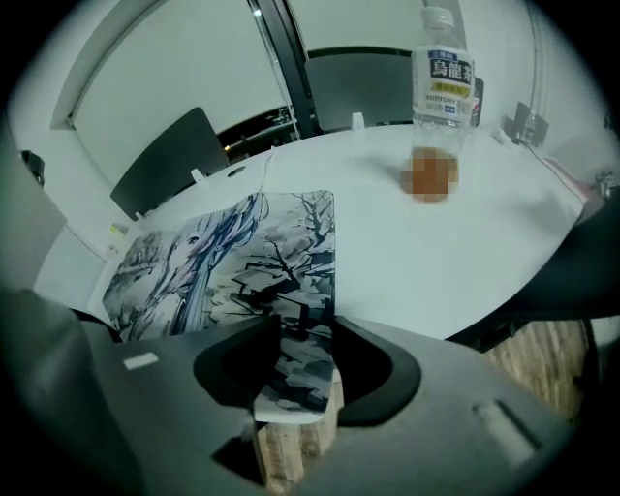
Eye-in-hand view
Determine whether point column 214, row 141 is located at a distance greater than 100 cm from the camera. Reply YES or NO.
NO

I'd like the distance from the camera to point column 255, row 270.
13.8 cm

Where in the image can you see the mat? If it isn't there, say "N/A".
column 232, row 262

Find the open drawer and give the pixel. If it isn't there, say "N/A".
N/A

